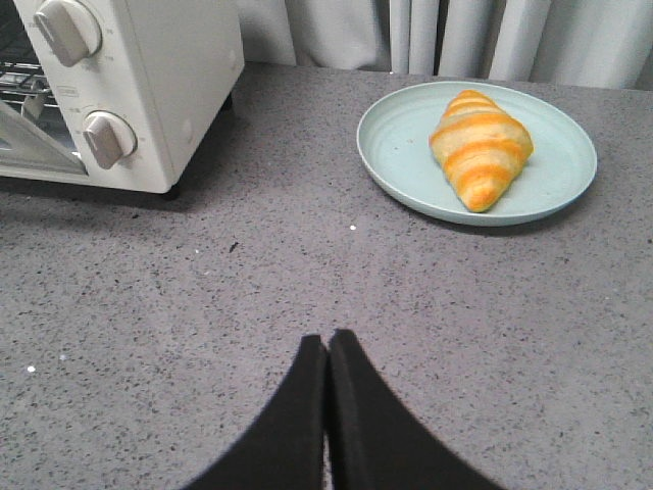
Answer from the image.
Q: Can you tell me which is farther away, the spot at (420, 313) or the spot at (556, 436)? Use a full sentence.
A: Comparing how far the spot at (420, 313) and the spot at (556, 436) are from the camera, the farther is the spot at (420, 313).
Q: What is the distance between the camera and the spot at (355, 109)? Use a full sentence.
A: Judging by eye, the spot at (355, 109) is 52.7 centimetres from the camera.
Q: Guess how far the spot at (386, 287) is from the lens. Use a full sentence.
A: Along the camera's viewing axis, the spot at (386, 287) is 35.8 centimetres out.
